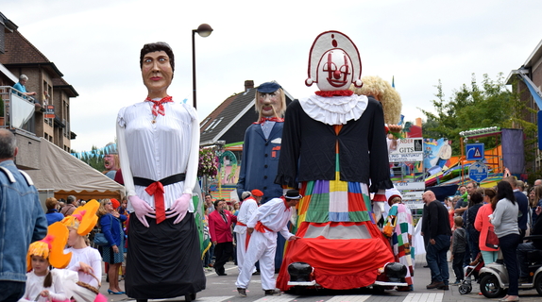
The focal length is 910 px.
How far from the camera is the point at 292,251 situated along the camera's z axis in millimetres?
11695

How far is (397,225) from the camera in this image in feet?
41.3

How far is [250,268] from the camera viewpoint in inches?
478

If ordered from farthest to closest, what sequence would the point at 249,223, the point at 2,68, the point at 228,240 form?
the point at 2,68, the point at 228,240, the point at 249,223

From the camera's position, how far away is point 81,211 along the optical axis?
8.66 m

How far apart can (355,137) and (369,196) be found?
32.2 inches

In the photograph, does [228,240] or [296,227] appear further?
[228,240]

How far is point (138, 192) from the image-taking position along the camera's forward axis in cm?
1090

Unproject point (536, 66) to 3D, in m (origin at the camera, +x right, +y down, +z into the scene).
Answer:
(13.96, -4.44, 47.94)

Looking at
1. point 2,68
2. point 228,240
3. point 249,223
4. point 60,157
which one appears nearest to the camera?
point 249,223

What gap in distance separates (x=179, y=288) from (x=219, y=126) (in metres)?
48.5

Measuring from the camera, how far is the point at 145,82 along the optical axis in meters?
11.3

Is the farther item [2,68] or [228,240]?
[2,68]

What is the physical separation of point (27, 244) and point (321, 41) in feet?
21.5

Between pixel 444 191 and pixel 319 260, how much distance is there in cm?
2294

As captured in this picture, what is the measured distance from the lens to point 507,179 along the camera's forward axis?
547 inches

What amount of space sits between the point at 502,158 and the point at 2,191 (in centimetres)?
3241

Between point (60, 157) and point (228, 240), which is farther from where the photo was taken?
point (60, 157)

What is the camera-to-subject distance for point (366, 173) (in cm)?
1172

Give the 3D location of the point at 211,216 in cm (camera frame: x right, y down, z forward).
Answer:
(-137, 152, 2116)

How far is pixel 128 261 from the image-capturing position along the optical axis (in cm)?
1082

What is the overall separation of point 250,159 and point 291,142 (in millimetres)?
3752

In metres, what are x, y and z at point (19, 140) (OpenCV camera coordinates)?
(-6.32, -0.27, 22.85)
